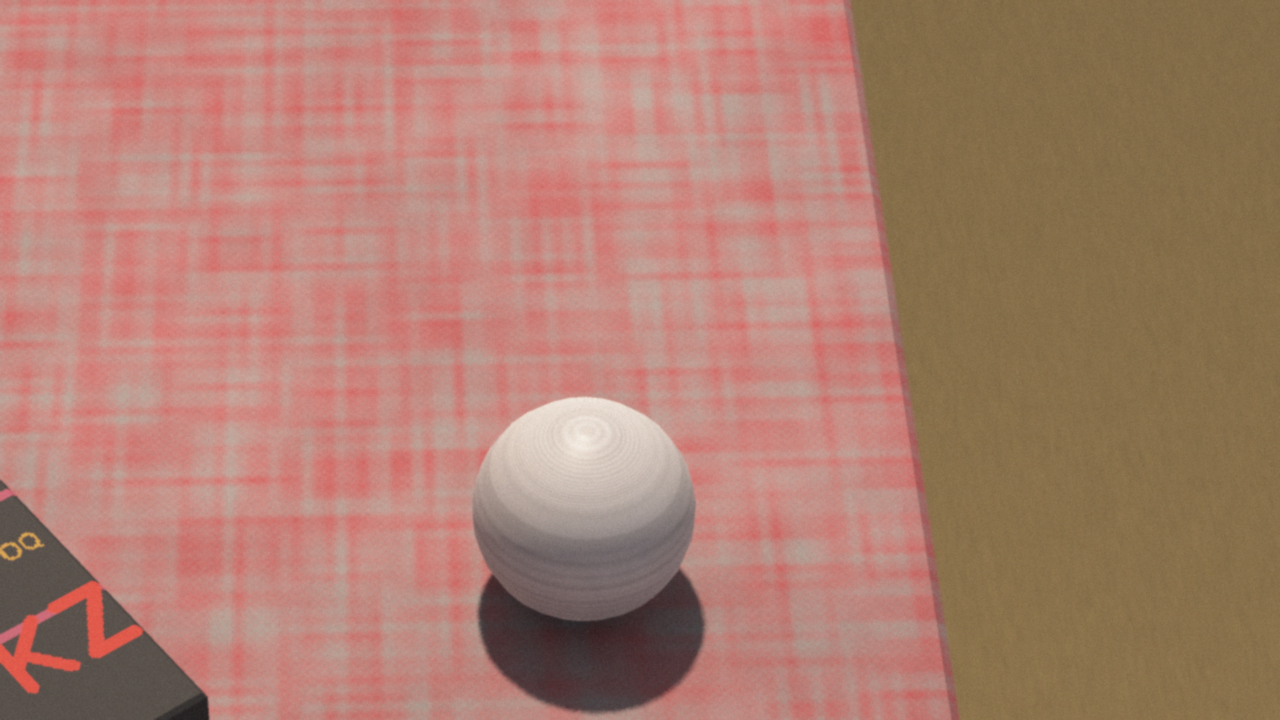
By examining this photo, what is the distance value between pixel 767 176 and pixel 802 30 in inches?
1.99

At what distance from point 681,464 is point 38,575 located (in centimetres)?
14.2

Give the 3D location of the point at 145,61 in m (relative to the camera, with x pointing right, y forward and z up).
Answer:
(-0.110, 0.866, 0.067)

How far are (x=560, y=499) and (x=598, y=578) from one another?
0.055 feet

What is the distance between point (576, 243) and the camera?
0.829 meters

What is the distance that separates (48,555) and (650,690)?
0.455 ft

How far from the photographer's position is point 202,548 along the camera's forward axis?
763mm

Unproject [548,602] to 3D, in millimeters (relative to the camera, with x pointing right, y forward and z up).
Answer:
(-17, 734, -46)

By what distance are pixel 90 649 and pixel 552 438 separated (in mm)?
123

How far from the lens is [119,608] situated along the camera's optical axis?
643 mm

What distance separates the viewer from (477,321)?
2.661 feet

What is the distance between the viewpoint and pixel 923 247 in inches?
68.90

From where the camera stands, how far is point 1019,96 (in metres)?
1.827

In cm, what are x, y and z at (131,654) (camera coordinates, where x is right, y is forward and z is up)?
(-8.3, 63.6, -4.8)

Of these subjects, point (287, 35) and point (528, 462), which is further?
point (287, 35)

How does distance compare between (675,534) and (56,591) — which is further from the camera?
(675,534)

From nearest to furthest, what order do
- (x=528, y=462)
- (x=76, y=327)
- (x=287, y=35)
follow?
(x=528, y=462) → (x=76, y=327) → (x=287, y=35)

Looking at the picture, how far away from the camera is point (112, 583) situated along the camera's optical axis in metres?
0.756

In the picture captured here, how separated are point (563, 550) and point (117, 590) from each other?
92 mm

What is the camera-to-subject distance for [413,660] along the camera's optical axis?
74.4cm

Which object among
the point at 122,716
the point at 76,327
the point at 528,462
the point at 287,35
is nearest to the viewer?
the point at 122,716

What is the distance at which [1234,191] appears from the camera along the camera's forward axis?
1.784 meters

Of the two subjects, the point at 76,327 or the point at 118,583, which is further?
the point at 76,327
